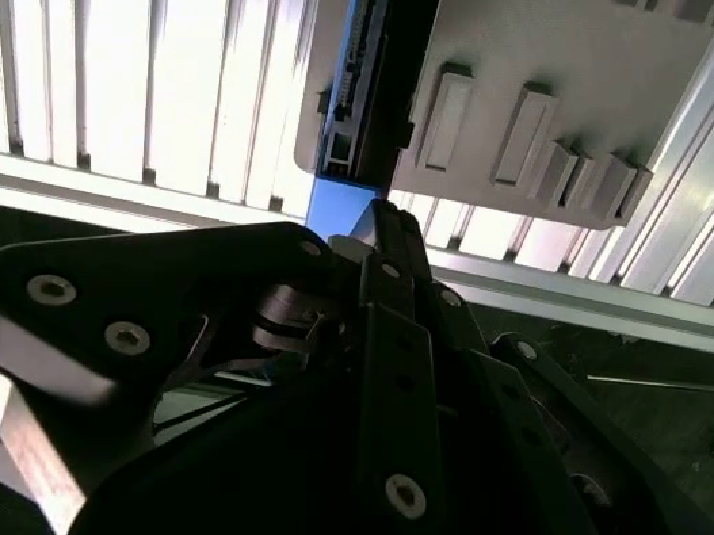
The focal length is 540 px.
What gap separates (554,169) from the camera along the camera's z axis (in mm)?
307

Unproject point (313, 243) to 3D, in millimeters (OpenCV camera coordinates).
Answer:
(-9, -5, 116)

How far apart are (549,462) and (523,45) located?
0.851 feet

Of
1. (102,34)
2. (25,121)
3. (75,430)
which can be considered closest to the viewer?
(75,430)

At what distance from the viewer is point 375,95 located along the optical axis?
0.510ft

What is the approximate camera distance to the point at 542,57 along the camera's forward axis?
0.289m

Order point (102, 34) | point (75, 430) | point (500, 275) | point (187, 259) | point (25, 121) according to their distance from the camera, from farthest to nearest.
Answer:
point (500, 275) > point (25, 121) > point (102, 34) > point (187, 259) > point (75, 430)

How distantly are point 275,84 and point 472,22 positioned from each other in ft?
0.364

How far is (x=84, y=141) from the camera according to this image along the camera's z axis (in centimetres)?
32.2

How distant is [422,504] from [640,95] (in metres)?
0.307

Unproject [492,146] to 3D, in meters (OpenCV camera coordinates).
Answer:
(0.079, -0.070, 0.313)

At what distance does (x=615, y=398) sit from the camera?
147.9 cm

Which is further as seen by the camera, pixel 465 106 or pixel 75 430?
pixel 465 106

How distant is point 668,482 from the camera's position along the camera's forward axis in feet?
0.314

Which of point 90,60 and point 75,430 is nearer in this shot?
point 75,430

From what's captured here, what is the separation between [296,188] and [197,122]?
0.070m

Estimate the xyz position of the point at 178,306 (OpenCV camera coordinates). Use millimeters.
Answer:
(-28, 6, 83)

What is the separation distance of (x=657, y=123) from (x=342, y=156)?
234 millimetres

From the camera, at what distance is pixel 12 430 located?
72 mm

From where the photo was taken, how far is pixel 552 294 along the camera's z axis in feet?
1.240

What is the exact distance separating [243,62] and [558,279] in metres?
0.247

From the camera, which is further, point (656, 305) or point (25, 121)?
point (656, 305)

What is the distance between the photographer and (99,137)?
12.48 inches
